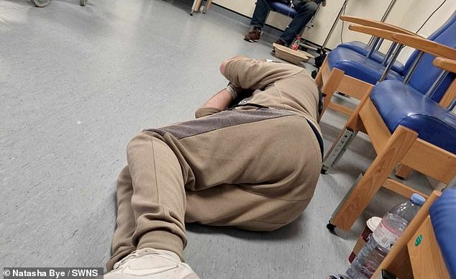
Need to know if the wooden chair armrest near x=376, y=24 is further from the camera than the wooden chair leg near x=373, y=178. True or false?
true
Tell me the distance from the camera to the beige tracksuit near x=224, y=165. Write numbers in words.
one hundred forty-four centimetres
how far away is the blue padded seat cushion near x=358, y=65 from the camera in this shot
Write numbers in words.
two hundred thirty centimetres
What's the camera depth reading for point x=359, y=83? Write numbers in words.
two hundred thirty centimetres
Range to point x=11, y=161? Write numbers in words.
one hundred forty-six centimetres
Depth reading at point x=242, y=217? Write numbers in words.
one hundred fifty centimetres
How far is the wooden chair armrest near x=376, y=24 located from the blue padded seat cushion near x=358, y=65? Write numbers in words.
twenty-nine centimetres
